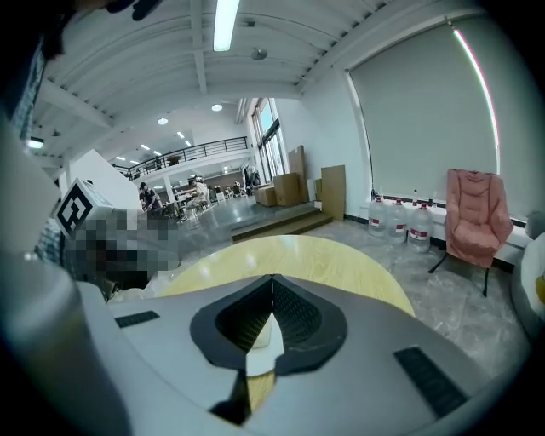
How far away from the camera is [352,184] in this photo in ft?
5.907

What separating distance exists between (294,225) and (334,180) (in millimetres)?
1058

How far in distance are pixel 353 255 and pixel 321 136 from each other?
2425mm

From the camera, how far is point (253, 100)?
4.176m

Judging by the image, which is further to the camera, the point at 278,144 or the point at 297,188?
the point at 278,144

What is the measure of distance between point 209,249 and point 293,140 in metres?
3.027

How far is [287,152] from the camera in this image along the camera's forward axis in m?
3.292

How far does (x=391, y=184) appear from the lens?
1.341 meters

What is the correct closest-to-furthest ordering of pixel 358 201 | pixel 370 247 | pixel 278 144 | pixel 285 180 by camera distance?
pixel 370 247 → pixel 358 201 → pixel 285 180 → pixel 278 144

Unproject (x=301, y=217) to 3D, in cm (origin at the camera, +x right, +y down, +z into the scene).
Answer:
(50.6, 6.2, 233.0)

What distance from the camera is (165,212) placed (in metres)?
2.772

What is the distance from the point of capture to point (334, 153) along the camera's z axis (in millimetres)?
1953

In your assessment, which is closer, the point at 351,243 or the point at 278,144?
the point at 351,243

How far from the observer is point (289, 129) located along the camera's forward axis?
2851 millimetres

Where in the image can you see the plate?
[255,364]

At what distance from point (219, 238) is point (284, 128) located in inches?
122.03

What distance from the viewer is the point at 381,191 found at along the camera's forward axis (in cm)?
149.4

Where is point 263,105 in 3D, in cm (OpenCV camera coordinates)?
(-42.2, -429.2, 417.9)
